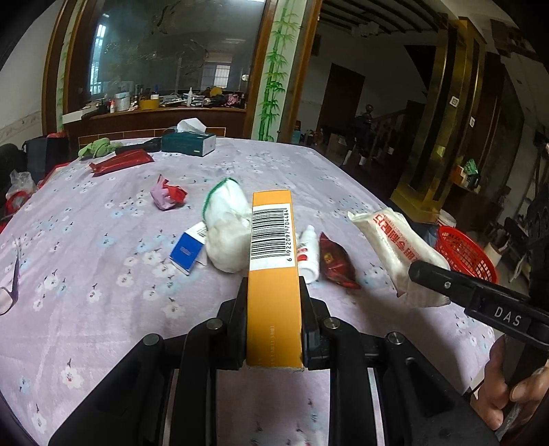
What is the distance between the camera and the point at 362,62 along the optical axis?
3469 millimetres

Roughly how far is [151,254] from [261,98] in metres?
1.22

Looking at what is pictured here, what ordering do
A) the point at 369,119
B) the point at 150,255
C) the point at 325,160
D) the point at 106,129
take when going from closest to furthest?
the point at 150,255 → the point at 325,160 → the point at 106,129 → the point at 369,119

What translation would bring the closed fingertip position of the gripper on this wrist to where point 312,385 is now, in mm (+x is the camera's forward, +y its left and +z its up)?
(5, -32, -94)

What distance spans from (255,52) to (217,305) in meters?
1.22

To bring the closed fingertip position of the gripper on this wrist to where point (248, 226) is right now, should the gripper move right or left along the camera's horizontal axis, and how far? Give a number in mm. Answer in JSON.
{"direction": "left", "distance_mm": 23}

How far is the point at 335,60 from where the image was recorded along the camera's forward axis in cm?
347.1

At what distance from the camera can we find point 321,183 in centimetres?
50.5

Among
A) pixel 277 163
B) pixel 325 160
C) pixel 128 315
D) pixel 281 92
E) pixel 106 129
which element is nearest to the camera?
pixel 128 315

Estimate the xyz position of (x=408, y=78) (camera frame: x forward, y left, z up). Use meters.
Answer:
(3.226, -3.148, 3.498)

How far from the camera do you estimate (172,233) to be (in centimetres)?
26.3

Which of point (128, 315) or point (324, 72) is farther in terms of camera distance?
point (324, 72)

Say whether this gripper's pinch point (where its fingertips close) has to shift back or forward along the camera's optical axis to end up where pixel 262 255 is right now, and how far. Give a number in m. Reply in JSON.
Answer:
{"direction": "back", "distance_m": 0.026}

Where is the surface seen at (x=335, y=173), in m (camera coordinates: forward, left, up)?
(0.591, -0.182, 0.161)

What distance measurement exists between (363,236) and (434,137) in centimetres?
197.9

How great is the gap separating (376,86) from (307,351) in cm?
571.8

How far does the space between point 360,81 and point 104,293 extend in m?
5.54

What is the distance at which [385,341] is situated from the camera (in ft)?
0.22

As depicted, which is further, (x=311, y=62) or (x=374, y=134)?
(x=311, y=62)

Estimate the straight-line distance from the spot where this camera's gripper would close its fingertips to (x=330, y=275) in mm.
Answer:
114

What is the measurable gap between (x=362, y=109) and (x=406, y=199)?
3509 millimetres

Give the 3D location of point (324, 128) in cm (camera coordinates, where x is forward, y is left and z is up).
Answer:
(436.4, -117.1, 230.1)

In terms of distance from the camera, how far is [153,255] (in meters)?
0.22

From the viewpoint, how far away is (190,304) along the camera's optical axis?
0.18m

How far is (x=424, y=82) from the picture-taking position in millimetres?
2885

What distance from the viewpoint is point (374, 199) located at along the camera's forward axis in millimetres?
493

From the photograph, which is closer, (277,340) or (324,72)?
(277,340)
